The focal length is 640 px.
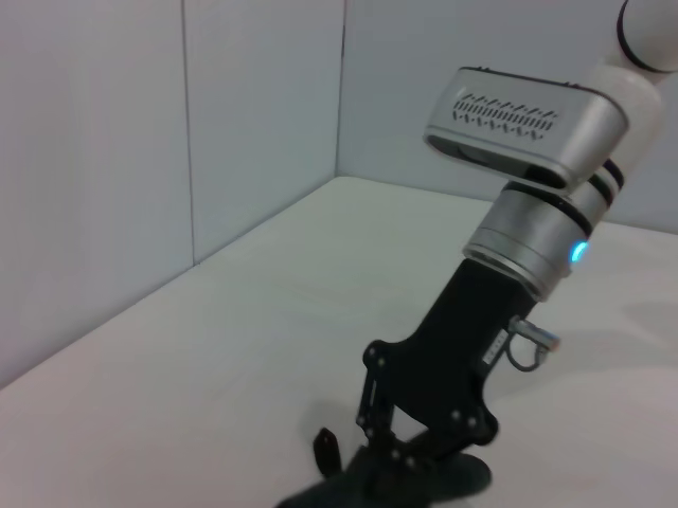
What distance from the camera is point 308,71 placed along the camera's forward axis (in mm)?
867

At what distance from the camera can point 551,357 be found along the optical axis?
0.598m

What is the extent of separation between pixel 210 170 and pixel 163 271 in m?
0.122

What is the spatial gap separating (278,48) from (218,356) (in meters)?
0.399

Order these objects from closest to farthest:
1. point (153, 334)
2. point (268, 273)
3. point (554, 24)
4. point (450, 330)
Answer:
point (450, 330)
point (153, 334)
point (268, 273)
point (554, 24)

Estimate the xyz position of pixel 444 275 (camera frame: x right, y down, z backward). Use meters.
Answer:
(0.129, 0.022, -0.738)

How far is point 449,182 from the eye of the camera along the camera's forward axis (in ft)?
3.222

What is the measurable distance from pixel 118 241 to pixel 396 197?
1.577 ft

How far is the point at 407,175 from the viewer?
1.003 meters

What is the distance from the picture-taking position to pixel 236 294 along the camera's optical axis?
2.186 feet

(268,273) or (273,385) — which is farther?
(268,273)

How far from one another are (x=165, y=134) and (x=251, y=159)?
173mm

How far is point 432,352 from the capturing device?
373 mm

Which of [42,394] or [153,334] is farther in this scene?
[153,334]

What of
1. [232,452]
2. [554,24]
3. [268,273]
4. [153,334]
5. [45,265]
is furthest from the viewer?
[554,24]

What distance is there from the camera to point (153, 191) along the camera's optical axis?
624 mm

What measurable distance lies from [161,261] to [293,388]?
0.732 ft

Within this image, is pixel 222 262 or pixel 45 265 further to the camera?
pixel 222 262

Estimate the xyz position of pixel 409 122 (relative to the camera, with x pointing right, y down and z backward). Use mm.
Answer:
(115, -202, -964)

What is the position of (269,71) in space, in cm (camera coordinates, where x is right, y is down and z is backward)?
(-7.4, -22.1, -77.1)

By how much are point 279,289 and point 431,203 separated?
0.357 meters

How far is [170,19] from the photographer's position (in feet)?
1.919

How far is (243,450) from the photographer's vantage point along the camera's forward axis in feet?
1.514
